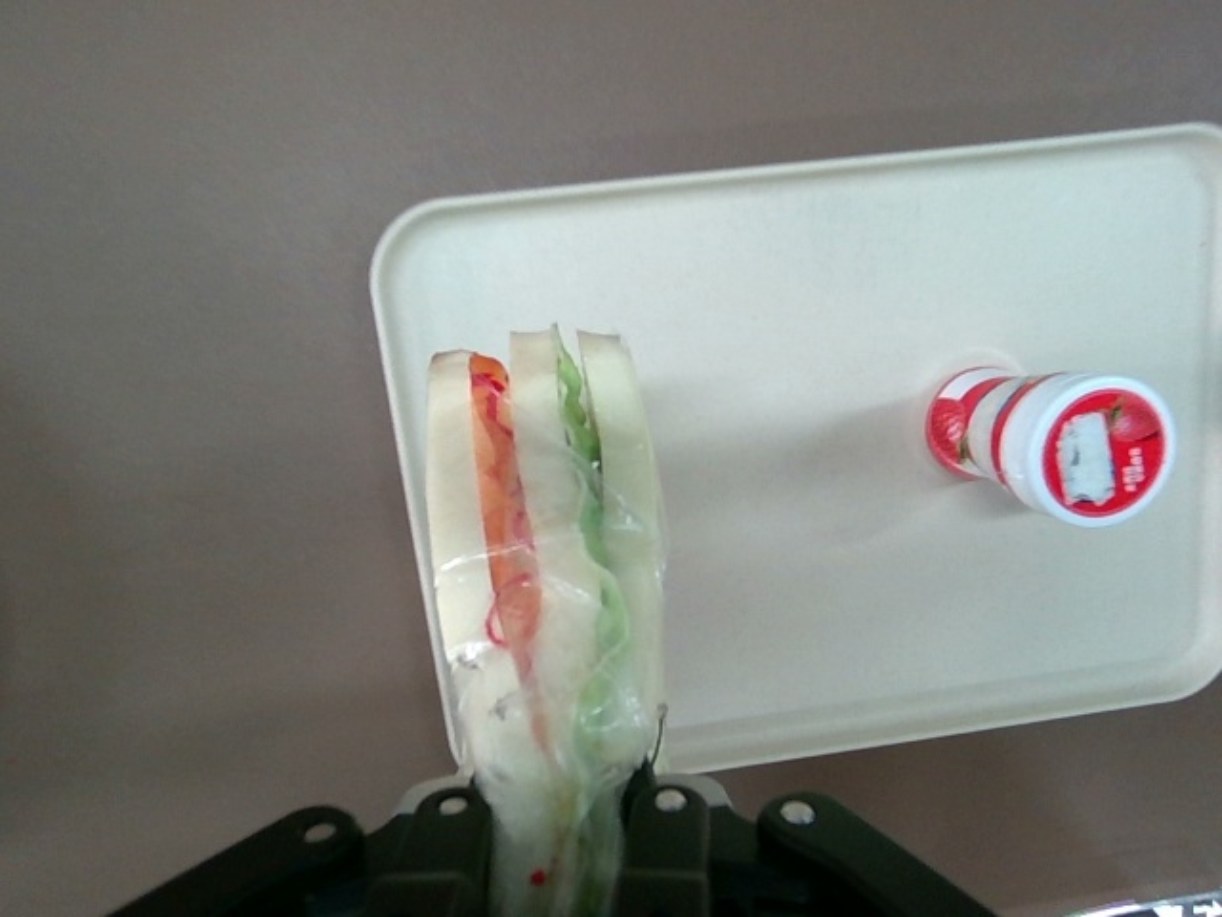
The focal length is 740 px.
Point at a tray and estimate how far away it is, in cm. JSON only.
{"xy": [802, 287], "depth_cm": 31.7}
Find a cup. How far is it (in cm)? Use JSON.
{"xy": [1054, 442], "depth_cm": 25.5}
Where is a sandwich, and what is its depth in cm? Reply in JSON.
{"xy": [545, 631], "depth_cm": 13.8}
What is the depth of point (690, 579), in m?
0.337
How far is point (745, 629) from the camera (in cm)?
34.3
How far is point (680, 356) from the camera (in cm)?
31.9
